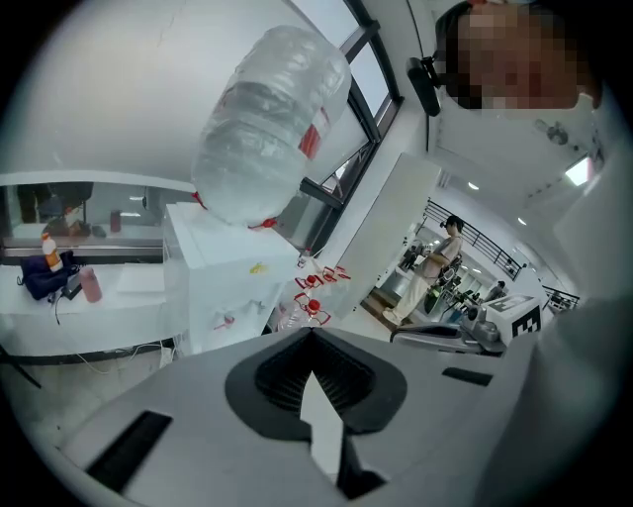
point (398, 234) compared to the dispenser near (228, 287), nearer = the dispenser near (228, 287)
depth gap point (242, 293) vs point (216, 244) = 6.6 cm
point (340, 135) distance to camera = 111.0 cm
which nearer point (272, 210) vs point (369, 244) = point (272, 210)
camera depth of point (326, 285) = 117.4 cm
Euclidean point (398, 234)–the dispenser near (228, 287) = 141.2 cm
